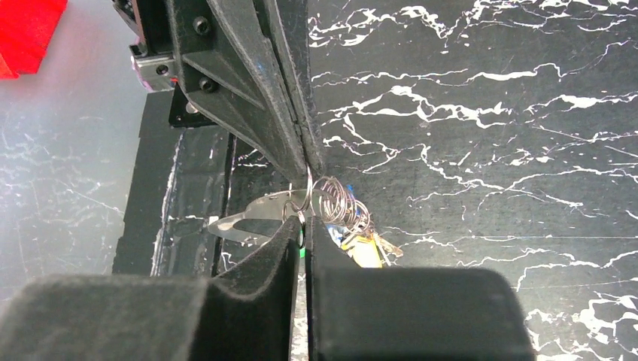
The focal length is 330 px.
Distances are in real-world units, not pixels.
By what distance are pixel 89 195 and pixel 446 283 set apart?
461mm

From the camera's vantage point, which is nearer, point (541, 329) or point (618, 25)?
point (541, 329)

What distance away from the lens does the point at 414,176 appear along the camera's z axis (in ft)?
1.02

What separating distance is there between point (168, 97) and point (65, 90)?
0.590 ft

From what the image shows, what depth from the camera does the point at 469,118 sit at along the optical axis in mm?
317

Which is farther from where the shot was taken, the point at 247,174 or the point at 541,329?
the point at 247,174

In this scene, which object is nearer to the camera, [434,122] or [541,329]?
[541,329]

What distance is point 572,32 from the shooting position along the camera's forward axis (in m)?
0.32

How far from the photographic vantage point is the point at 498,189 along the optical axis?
0.951 ft

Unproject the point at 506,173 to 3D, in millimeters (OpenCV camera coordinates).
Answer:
(169, -10, 293)

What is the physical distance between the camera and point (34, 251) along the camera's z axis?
1.253ft

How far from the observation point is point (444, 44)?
34.9 cm

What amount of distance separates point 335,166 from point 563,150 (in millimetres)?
206

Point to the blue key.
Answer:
[333,229]

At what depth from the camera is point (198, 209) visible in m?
0.35

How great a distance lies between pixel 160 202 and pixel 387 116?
0.870ft

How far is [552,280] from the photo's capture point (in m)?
0.03

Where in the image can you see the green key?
(301, 250)

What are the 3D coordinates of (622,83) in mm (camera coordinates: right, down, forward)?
(277, -92, 296)
